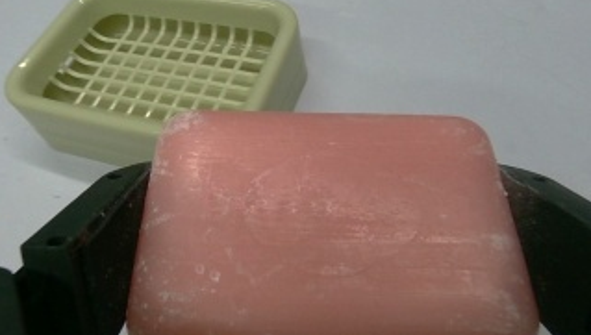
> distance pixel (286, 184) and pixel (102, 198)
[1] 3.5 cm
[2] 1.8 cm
[1]
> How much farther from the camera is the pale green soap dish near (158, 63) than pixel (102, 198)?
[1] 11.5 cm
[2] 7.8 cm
[1]
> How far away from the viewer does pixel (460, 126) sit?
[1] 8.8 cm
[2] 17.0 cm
[1]
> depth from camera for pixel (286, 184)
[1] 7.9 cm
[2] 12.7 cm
[1]
